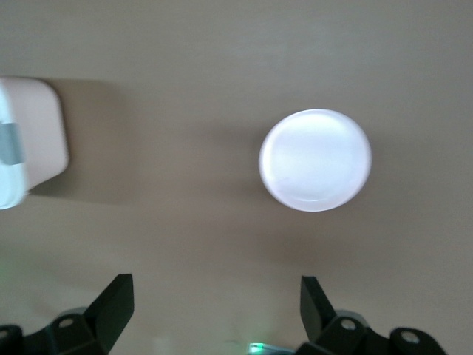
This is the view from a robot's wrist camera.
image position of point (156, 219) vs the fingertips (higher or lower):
higher
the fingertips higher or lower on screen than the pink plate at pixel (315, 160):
lower
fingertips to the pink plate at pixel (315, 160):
38.9 cm
